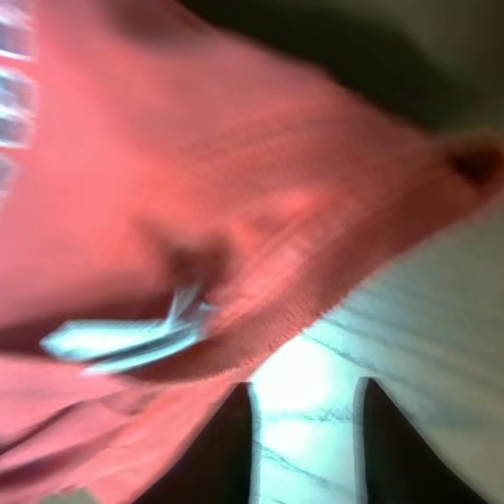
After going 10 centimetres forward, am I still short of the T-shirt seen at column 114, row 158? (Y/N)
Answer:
N.
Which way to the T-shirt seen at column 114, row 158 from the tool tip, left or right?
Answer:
left
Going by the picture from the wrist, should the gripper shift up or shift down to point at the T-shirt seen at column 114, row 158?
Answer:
up
